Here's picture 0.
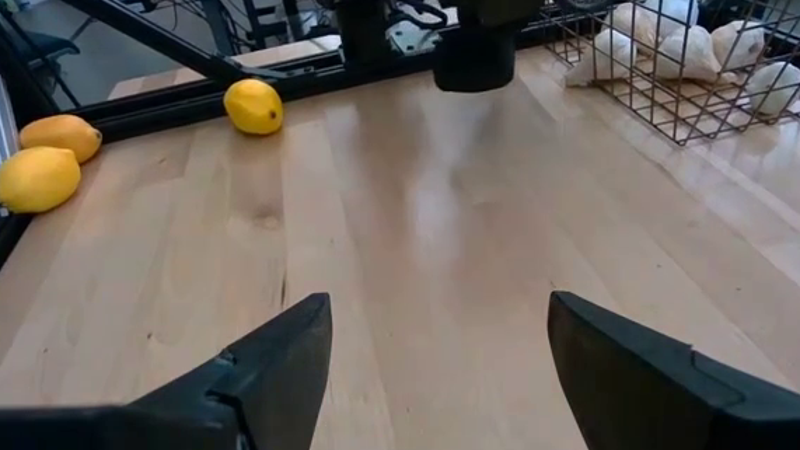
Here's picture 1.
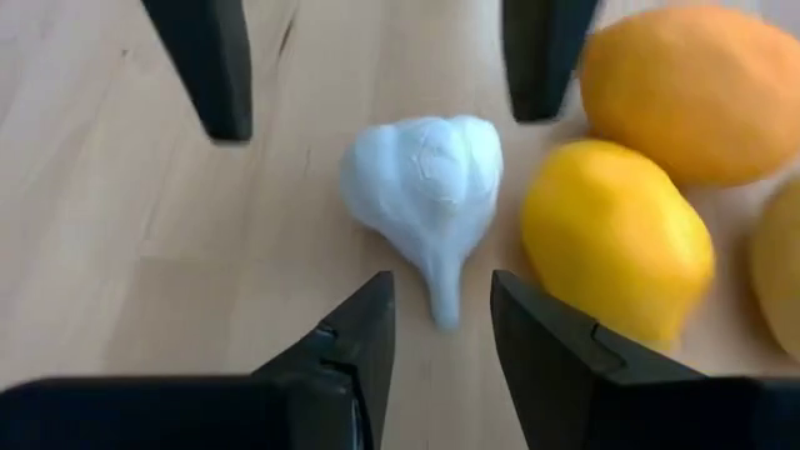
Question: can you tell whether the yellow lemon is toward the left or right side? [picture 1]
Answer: right

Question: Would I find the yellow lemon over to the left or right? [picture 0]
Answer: left

